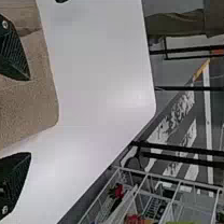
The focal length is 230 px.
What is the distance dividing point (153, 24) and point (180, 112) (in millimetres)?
1933

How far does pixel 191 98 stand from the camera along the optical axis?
4.210 m

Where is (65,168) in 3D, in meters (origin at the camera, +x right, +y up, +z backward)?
(-0.098, -0.119, -0.490)

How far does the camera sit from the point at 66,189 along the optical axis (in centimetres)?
49.4

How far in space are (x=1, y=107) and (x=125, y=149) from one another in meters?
1.993

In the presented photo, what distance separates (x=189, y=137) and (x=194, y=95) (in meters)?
0.821

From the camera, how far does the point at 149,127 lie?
2750 millimetres

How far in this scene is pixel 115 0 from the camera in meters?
0.622

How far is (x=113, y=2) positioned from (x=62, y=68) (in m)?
0.265

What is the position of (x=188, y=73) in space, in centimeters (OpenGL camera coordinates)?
(127.6, 64.2, -392.3)

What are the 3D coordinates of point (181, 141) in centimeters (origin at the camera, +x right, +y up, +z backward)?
(113.8, -48.7, -381.3)

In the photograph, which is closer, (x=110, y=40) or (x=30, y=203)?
(x=30, y=203)

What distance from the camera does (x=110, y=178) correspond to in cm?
191.2

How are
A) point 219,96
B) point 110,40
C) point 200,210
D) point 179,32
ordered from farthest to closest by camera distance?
point 219,96, point 179,32, point 200,210, point 110,40

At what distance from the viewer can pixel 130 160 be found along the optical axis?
2.323 m

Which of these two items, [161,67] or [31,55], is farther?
[161,67]

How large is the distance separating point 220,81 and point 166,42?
3757 millimetres

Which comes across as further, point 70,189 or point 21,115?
point 70,189

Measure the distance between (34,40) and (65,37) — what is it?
0.136 meters

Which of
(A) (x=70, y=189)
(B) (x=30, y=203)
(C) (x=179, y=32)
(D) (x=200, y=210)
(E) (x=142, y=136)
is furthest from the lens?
(E) (x=142, y=136)

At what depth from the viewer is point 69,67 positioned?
19.24 inches

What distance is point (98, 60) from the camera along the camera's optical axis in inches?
22.44

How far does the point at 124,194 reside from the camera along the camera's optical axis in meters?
2.058
